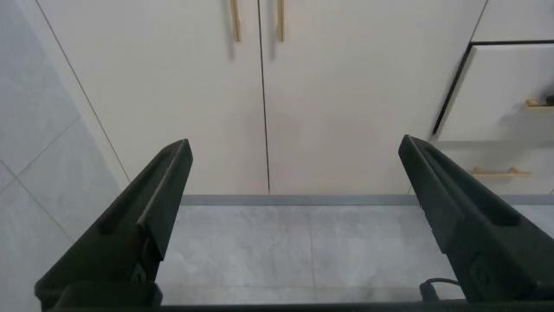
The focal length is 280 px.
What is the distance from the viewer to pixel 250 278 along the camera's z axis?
0.75m

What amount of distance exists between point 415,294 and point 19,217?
0.88 metres

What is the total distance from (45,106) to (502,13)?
88.2cm

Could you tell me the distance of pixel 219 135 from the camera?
0.68 metres

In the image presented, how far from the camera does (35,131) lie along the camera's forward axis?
1.764 ft

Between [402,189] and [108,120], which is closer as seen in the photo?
[108,120]

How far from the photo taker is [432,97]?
1.986 ft

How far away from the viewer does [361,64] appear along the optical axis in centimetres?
56.1

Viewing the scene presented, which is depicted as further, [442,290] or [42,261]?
[442,290]

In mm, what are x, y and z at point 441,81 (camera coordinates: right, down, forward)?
(348, -168, 581)

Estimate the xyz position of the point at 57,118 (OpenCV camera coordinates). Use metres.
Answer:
(-0.454, -0.092, 0.585)

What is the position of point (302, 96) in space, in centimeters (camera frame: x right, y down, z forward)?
(6.0, -14.2, 61.1)

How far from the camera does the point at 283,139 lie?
2.260 feet

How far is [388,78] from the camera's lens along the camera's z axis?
0.58m

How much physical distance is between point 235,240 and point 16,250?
0.48 metres

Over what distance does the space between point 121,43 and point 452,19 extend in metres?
0.62

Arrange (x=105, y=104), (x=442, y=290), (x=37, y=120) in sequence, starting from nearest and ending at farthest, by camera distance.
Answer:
(x=37, y=120)
(x=105, y=104)
(x=442, y=290)

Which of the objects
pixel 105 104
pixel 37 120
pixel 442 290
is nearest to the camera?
pixel 37 120

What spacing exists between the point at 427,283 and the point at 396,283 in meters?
0.07

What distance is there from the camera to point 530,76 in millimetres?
572

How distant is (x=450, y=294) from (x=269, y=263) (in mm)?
472

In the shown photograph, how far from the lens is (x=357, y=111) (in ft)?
2.07

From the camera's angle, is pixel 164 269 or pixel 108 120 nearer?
pixel 108 120
